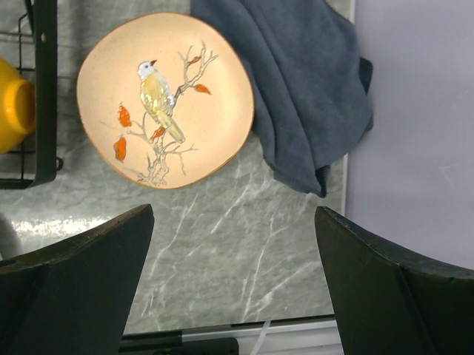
When the cream bird plate at pixel (165,96) is dragged toward the photo's centre, which side of it leads, left or right? -> right
The cream bird plate at pixel (165,96) would fall on which page of a book spread, right or left, if the image is printed as-is? -> left
